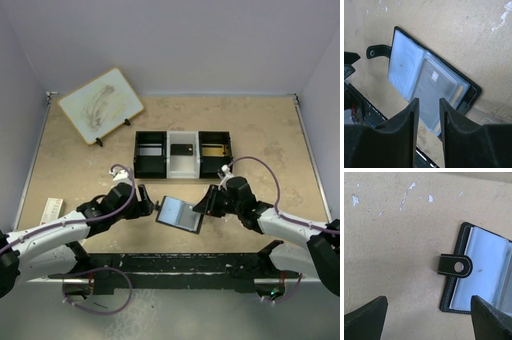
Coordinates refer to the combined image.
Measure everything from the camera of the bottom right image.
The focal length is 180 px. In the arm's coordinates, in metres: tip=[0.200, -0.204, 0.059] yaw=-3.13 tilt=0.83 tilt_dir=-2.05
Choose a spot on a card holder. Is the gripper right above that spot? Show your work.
Card holder: at (492, 275)
Going straight down, the gripper lands at: (409, 288)
Offset right in the picture: about 0.102 m
Offset up in the picture: about 0.008 m
Picture right, in the arm's axes = (cos(yaw), sin(yaw)) = (cos(-3.13), sin(-3.13)) = (-1.000, -0.012)
Picture up, in the arm's axes = (-sin(yaw), cos(yaw)) = (0.012, -1.000)
Move = offset right * picture right + offset up * picture up = 0.102 * (-1.000, -0.012) + 0.008 * (0.012, -1.000) = (-0.102, -0.009) m
New position = tip + move = (0.200, -0.204) + (-0.102, -0.009) = (0.098, -0.213) m
Length of the move = sqrt((-0.102)^2 + (-0.009)^2) = 0.102 m
Lined up (within 0.02 m)? 0.102 >= 0.02, so no
